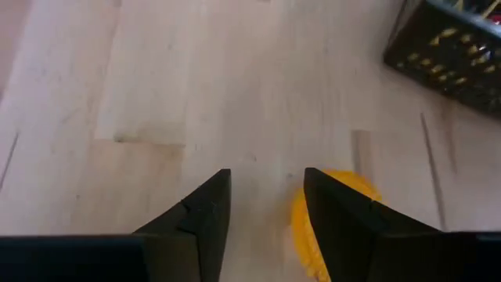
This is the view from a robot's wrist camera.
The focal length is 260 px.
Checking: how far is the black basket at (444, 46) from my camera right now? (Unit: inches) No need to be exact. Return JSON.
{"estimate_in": 5}
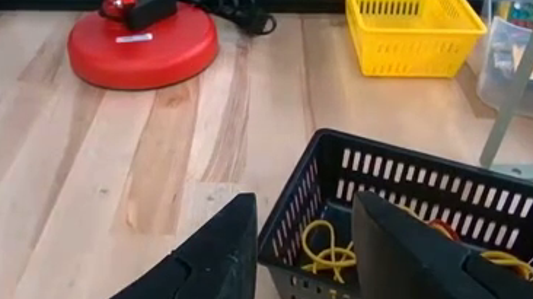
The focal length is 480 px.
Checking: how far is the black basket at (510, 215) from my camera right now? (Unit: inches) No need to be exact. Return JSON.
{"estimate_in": 11}
